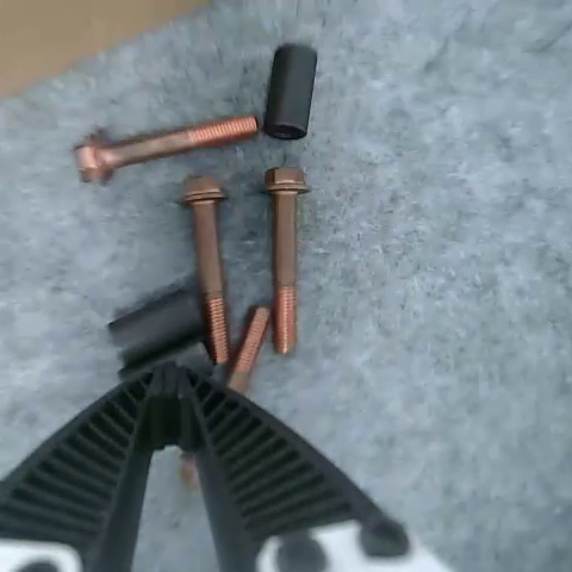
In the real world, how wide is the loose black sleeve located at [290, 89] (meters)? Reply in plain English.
It measures about 0.018 metres.
